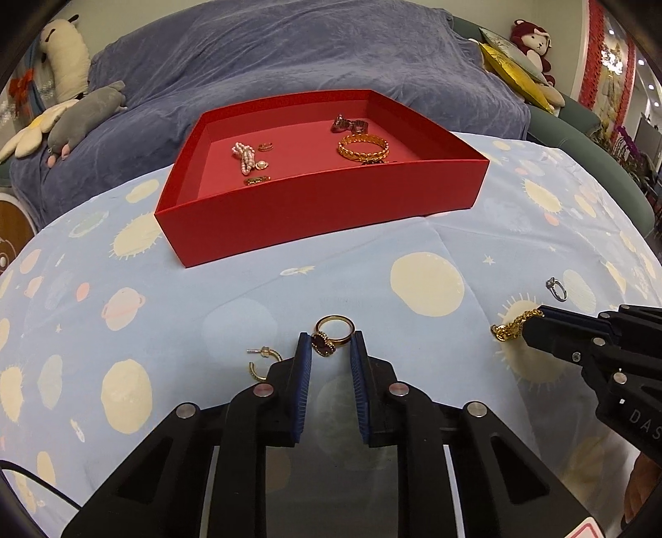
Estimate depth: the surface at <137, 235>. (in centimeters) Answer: Depth: 18.1 cm.
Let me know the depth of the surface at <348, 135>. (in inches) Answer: The camera is 11.4 in from the surface at <348, 135>.
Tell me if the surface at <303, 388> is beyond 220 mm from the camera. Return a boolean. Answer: False
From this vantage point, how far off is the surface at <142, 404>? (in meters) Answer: About 0.100 m.
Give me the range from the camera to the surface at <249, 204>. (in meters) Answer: Roughly 0.138 m from the viewpoint.
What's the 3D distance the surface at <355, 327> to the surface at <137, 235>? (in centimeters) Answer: Estimated: 20.4 cm.
